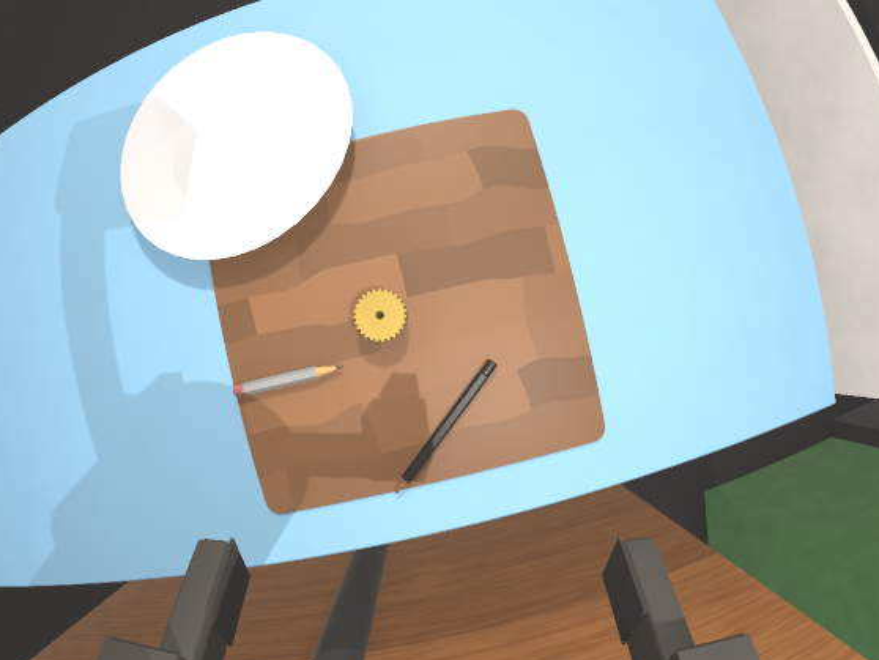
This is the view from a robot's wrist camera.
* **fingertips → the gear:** 10.5 inches.
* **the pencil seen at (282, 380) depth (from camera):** 14.6 inches.
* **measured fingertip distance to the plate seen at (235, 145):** 15.7 inches.
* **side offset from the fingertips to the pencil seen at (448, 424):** Right by 0.6 inches.
